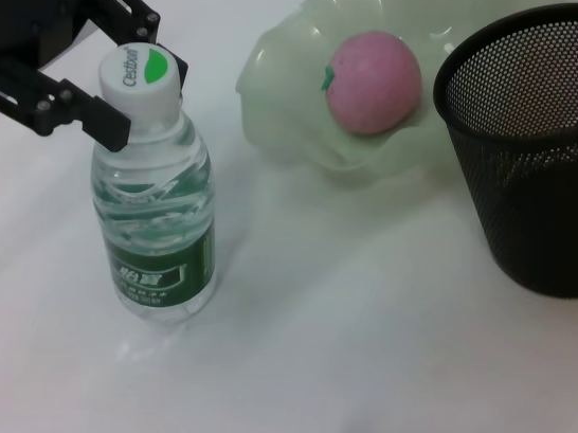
Input: Give the depth of the bottle at (155,216) relative to the camera.
Output: 30.5 cm.
Input: Before the grasp: does the bottle at (155,216) fit within a 2.3 cm grip aperture?
Output: No.
Input: For the log: distance between the bottle at (155,216) and the fruit plate at (294,137)?
Output: 12.4 cm.
Input: What's the z-distance of the fruit plate at (294,137) from the camera?
Output: 40.0 cm.
